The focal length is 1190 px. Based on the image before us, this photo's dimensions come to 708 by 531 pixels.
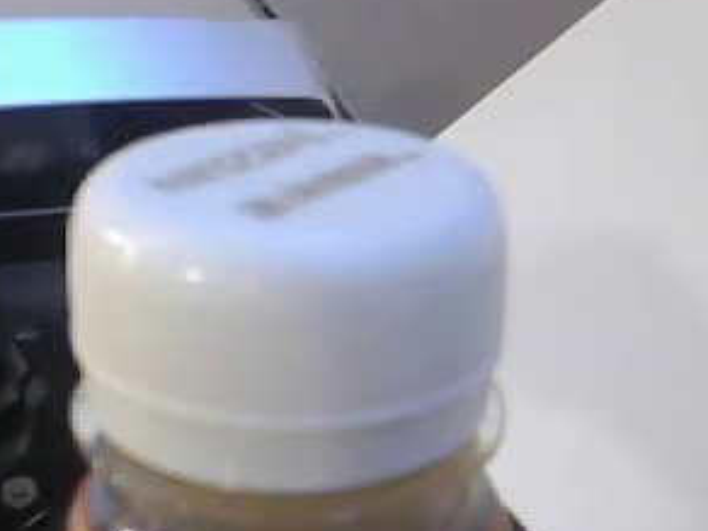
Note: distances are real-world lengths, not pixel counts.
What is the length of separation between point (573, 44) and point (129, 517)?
0.82 m

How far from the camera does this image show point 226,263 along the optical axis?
0.07 m

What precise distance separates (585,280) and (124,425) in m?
0.63

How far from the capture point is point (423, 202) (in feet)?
0.27

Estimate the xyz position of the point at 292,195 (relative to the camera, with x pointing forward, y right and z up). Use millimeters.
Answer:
(81, -4, 5)

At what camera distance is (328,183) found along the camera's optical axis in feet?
0.27

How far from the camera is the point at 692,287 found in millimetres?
643

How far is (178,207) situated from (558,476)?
0.55 meters

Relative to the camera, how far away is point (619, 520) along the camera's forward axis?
56.5cm

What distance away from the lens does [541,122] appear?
0.83 metres

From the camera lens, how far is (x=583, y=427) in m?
0.62

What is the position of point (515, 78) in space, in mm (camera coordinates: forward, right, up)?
(880, 117, 136)

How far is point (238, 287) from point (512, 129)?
0.78 m

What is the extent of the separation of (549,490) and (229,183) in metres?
0.54

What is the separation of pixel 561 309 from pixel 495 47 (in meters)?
0.87

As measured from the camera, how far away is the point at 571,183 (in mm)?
761

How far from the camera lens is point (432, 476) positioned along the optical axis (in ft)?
0.27

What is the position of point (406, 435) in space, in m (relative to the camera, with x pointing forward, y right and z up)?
(0.079, 0.003, -0.011)
